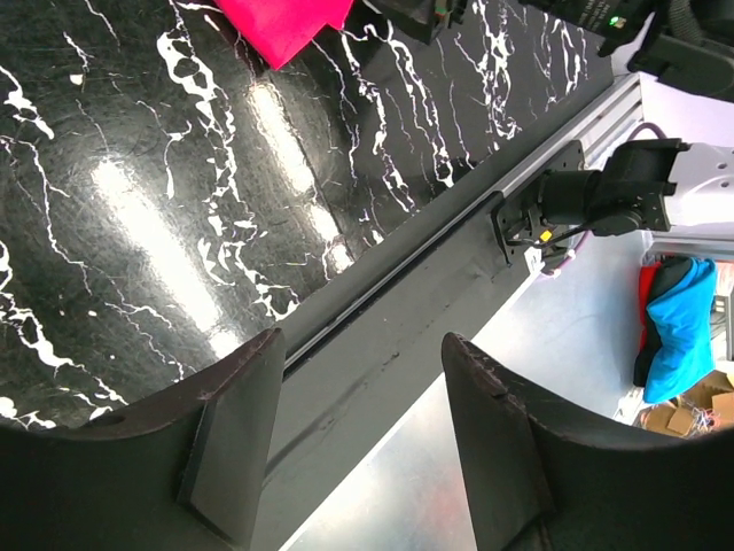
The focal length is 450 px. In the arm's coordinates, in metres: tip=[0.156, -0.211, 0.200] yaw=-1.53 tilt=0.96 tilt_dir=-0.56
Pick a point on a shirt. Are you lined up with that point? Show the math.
Shirt: at (281, 23)
Where the gripper would land if it went straight down: (183, 278)
Offset right in the picture ~ 0.061 m
Offset up in the picture ~ 0.169 m
Picture right, in the arm's axes = (cos(yaw), sin(yaw)) = (cos(-1.53), sin(-1.53)) = (0.041, -0.999)
Picture up, in the arm's axes = (-sin(yaw), cos(yaw)) = (0.999, 0.041)
Move = offset right * picture right + offset up * picture up = 0.061 * (0.041, -0.999) + 0.169 * (0.999, 0.041) = (0.171, -0.054) m
Goal = tip + move = (0.156, -0.211) + (0.171, -0.054) = (0.327, -0.265) m
Distance to move = sqrt(0.171**2 + (-0.054)**2) = 0.179 m
Lined up (within 0.02 m)? 0.179 >= 0.02, so no
